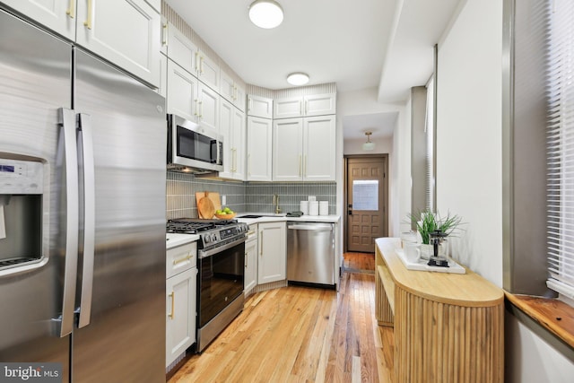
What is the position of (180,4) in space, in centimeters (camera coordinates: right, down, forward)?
(-87, -154, 200)

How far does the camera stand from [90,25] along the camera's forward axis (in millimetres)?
1049

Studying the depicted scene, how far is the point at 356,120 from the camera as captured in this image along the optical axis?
389 centimetres

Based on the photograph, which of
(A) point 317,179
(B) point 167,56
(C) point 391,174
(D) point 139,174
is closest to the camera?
(D) point 139,174

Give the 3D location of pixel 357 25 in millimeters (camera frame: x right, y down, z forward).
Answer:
(643, -1515, 2217)

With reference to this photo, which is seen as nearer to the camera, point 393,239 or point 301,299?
point 393,239

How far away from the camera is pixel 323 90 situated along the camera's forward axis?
11.2ft

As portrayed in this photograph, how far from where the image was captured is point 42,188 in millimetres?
809

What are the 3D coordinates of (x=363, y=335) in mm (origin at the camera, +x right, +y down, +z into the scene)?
(659, 1233, 2086)

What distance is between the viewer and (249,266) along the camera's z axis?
2781 mm

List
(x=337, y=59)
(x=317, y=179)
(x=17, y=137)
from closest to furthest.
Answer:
(x=17, y=137)
(x=337, y=59)
(x=317, y=179)

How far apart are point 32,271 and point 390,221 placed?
522cm

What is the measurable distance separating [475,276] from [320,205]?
231cm

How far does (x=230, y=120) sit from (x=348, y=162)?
3.29 metres

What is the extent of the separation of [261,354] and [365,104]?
3325 mm

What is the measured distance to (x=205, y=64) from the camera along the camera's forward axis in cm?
249

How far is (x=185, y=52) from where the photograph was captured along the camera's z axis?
2.17 m

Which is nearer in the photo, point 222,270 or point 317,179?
point 222,270

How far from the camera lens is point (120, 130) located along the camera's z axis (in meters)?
1.09

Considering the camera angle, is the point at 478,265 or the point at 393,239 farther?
the point at 393,239

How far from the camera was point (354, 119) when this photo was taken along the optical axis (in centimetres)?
384

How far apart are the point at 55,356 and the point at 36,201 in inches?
21.6

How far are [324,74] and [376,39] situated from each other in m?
0.86
